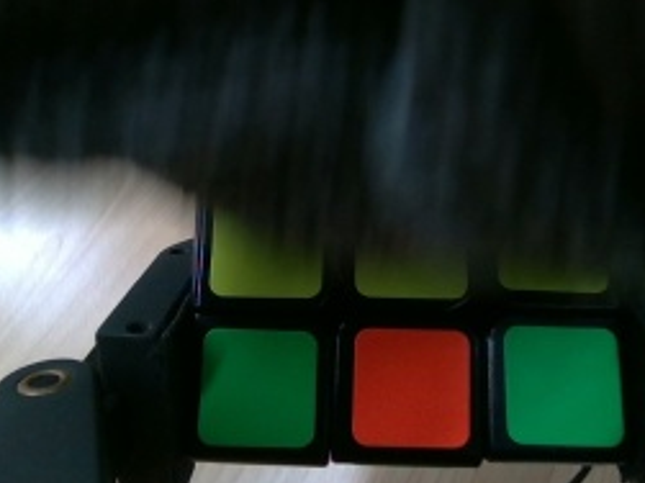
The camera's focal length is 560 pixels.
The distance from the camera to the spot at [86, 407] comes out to 0.065 m.
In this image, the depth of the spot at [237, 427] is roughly 0.076 m.
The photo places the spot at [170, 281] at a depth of 0.087 m.
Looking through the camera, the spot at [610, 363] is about 0.076 m away.
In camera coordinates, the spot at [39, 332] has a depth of 0.232 m.
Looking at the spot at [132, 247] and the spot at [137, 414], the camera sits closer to the spot at [137, 414].
